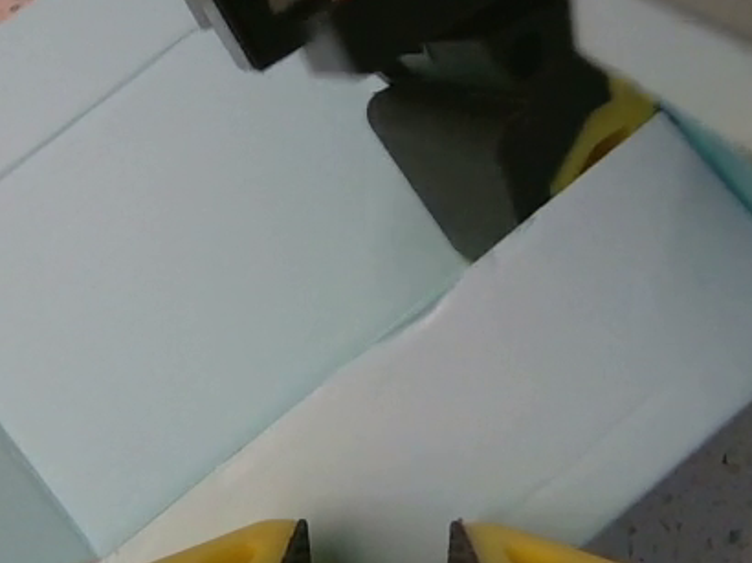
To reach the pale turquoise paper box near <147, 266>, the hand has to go left.
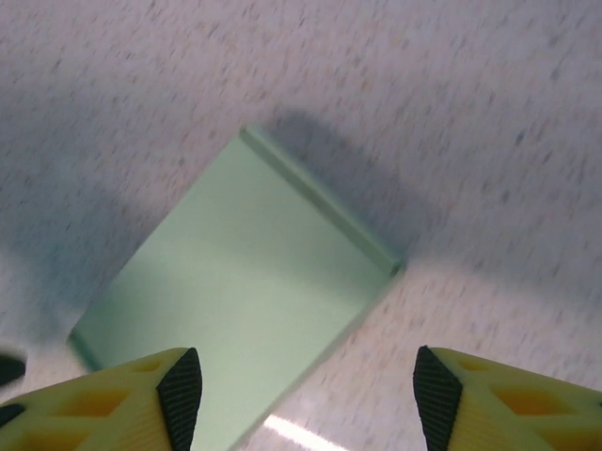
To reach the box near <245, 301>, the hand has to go left.
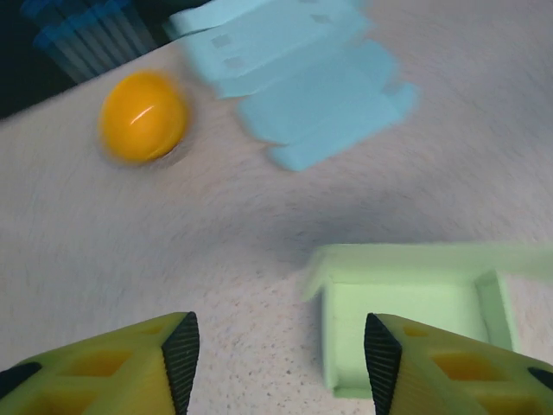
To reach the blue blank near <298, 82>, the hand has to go right.
